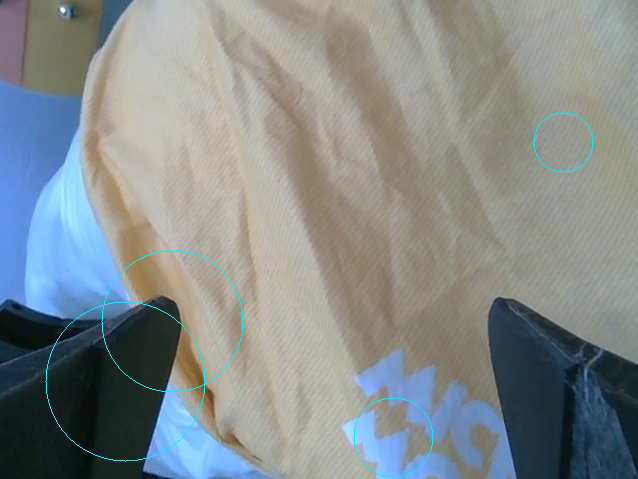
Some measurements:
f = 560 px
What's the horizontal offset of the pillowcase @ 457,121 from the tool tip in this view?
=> Maybe 53 mm right.
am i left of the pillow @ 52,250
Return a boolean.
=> False
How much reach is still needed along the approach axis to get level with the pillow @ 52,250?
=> Close to 202 mm.
